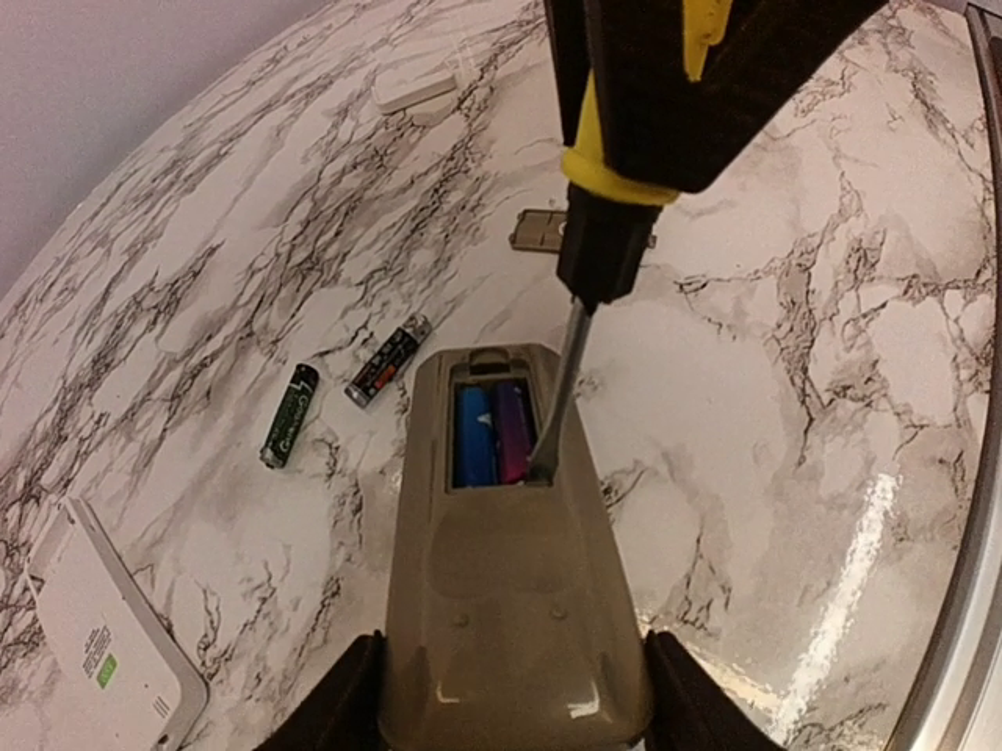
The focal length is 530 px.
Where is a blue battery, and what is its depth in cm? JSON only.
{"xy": [475, 457], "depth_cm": 12.9}
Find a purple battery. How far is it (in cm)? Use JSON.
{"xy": [509, 398], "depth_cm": 14.5}
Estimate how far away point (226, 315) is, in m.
0.245
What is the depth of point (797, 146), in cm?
22.5
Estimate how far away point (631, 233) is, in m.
0.076
